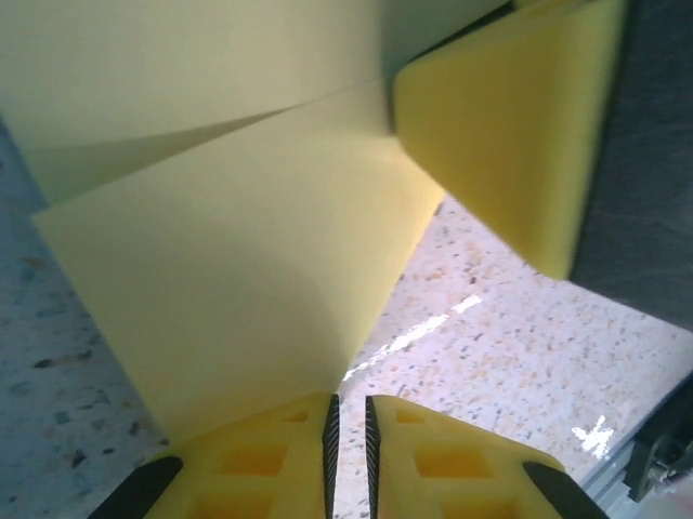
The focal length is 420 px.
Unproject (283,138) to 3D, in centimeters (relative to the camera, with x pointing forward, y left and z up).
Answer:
(6.9, 1.0, 2.0)

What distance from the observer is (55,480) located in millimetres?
69

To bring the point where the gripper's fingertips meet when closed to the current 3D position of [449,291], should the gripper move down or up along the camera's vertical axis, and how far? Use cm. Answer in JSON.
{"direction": "up", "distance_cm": 2.6}

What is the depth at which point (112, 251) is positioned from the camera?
0.061m

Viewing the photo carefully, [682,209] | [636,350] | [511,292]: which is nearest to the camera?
[682,209]

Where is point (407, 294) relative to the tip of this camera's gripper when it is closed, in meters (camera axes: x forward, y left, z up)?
(0.007, -0.013, 0.026)

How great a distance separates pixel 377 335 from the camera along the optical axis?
10.0cm

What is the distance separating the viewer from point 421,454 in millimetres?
67

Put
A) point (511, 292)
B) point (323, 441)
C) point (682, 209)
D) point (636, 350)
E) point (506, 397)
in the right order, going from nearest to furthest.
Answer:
point (682, 209) → point (323, 441) → point (511, 292) → point (506, 397) → point (636, 350)

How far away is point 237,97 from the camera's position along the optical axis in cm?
6.4

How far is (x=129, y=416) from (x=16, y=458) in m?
0.016

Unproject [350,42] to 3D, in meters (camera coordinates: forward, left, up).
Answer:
(0.070, -0.001, 0.036)

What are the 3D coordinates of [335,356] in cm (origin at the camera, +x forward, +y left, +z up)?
(8.9, 0.2, -2.1)

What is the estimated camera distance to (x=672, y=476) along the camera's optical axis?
34.7 centimetres

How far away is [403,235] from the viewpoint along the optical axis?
0.091m

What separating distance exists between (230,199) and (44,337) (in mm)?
34

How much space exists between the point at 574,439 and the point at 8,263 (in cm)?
23.2

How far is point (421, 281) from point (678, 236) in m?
0.058

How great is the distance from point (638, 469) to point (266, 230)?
1.054 feet

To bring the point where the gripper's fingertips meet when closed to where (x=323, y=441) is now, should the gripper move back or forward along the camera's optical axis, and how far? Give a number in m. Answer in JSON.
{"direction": "back", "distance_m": 0.024}

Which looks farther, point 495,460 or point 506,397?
point 506,397

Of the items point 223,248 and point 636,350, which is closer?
point 223,248

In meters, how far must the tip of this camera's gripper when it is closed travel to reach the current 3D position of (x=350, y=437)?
0.018

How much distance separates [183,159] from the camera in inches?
2.46

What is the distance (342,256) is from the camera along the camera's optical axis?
0.271 ft

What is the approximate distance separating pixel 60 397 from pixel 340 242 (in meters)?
0.053
